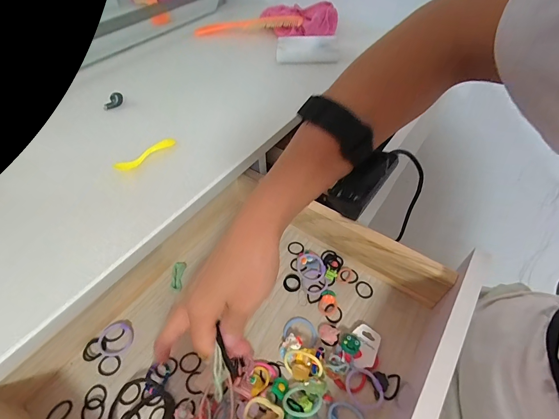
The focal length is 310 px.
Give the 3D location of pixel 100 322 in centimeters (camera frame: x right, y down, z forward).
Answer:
(-19.0, 12.0, 32.7)

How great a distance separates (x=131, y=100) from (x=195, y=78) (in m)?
0.14

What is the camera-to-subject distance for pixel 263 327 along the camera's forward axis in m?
0.34

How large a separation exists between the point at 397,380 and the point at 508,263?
67.5 cm

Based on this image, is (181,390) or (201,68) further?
(201,68)

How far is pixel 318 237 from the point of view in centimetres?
39.7

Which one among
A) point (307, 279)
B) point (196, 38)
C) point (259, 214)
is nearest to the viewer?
point (259, 214)

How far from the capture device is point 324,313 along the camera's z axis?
1.135ft

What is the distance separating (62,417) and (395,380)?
31.7cm

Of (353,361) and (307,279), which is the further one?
(307,279)

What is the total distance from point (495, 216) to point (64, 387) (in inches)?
33.15

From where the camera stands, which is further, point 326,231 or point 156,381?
point 326,231

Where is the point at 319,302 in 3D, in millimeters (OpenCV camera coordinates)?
(45, 107, 352)

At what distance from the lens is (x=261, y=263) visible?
0.752ft

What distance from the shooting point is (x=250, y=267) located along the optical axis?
0.23 meters

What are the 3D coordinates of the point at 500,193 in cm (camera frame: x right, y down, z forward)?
(48.1, -3.4, 67.1)

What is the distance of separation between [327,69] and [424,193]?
1.305ft

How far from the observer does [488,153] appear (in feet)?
1.95

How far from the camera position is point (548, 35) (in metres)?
0.17

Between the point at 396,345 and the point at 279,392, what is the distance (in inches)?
5.08

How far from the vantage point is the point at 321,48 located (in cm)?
50.0

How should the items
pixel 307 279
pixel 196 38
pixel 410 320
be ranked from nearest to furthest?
pixel 410 320
pixel 307 279
pixel 196 38

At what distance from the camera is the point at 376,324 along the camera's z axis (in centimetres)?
33.5
